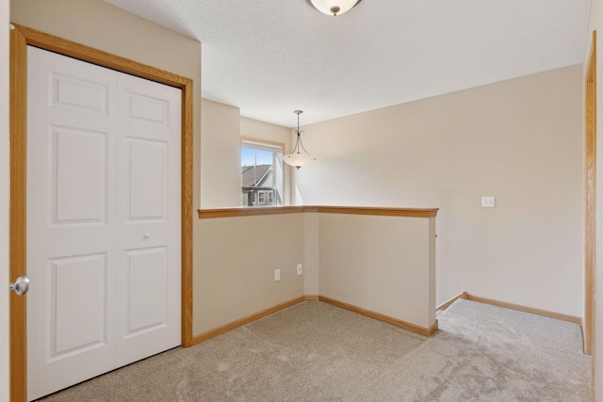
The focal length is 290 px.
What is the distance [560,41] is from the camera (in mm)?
2340

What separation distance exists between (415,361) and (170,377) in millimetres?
1649

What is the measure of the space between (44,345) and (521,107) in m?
4.37

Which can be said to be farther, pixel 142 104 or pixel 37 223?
pixel 142 104

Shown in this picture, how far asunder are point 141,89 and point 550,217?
3.78 m

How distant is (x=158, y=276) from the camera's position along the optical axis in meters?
2.17

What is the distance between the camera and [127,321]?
2023 mm

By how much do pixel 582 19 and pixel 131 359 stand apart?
392 centimetres

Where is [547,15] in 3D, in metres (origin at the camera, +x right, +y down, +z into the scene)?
(1.68, -1.26, 2.00)

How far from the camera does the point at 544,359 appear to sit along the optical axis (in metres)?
2.08

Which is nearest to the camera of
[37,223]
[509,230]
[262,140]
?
[37,223]

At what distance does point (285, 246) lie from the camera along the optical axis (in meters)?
3.06

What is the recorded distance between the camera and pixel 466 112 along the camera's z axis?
340cm

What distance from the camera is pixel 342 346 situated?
7.41 feet

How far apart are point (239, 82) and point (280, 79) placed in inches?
18.7

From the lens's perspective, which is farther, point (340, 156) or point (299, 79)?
point (340, 156)

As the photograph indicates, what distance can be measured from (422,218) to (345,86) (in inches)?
70.0

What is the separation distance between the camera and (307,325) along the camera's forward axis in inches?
104

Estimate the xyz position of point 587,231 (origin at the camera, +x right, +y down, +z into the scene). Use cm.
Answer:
(217, 23, 223)

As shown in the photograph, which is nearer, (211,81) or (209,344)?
(209,344)

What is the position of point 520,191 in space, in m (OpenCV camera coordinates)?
(2.26, -0.10, 3.04)

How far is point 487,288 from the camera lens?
3.24 meters

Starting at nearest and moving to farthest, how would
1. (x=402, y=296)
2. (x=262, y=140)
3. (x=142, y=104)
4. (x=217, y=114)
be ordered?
1. (x=142, y=104)
2. (x=402, y=296)
3. (x=217, y=114)
4. (x=262, y=140)
